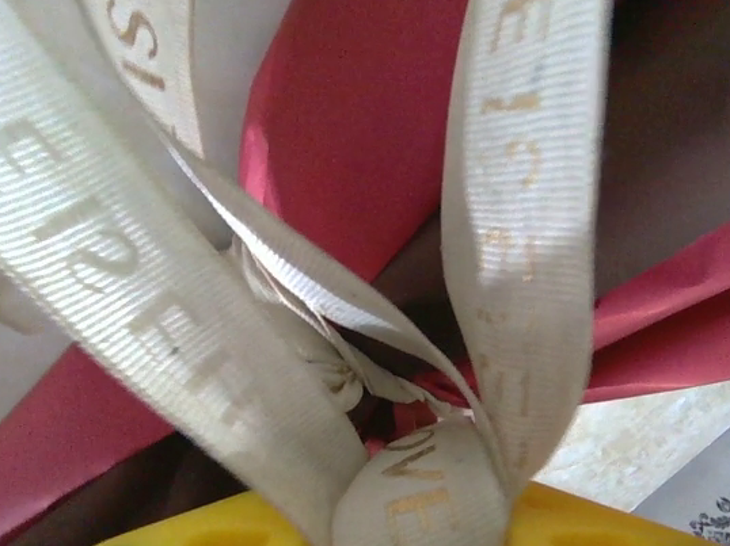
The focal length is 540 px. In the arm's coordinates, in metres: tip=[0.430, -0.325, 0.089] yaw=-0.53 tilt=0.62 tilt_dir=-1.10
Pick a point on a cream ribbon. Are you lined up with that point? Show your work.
Cream ribbon: at (403, 526)
Spot straight below the gripper: (358, 417)
Offset right in the picture ≈ -0.008 m, after correcting for the viewing angle (in raw pixels, the point is right of the landing spot)
Offset up in the picture ≈ 0.020 m, after correcting for the viewing angle (in raw pixels, the point is below the landing spot)
Picture right, in the arm's axes = (cos(yaw), sin(yaw)) = (cos(-0.53), sin(-0.53)) = (0.863, -0.506)
Picture up, in the arm's axes = (-sin(yaw), cos(yaw)) = (0.506, 0.863)
Move = offset right × picture right + offset up × picture up = -0.008 × (0.863, -0.506) + 0.020 × (0.506, 0.863) = (0.003, 0.021) m
Goal = tip + move = (0.430, -0.325) + (0.003, 0.021) = (0.433, -0.304) m
Length of the move = √(0.003² + 0.021²) = 0.021 m
Lined up (within 0.02 m)? 0.021 ≥ 0.02, so no
